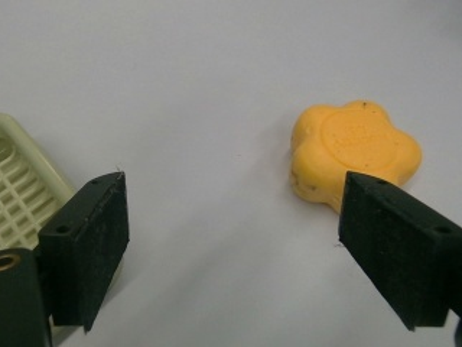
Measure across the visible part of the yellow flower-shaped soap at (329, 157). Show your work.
Physical size ≈ 5.8 cm
Opposite edges: (290, 174), (396, 128)
Size in pixels = sqrt((396 - 290)^2 + (174 - 128)^2) = 116 px
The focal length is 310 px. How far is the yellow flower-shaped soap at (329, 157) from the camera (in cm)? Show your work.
Depth = focal length * physical size / size in pixels = 310 * 5.8 / 116 = 15.5 cm
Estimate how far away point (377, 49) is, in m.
0.237
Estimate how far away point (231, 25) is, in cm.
26.1
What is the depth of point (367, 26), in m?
0.252
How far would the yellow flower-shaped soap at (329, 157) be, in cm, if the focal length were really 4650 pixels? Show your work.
Depth = focal length * physical size / size in pixels = 4650 * 5.8 / 116 = 232.5 cm
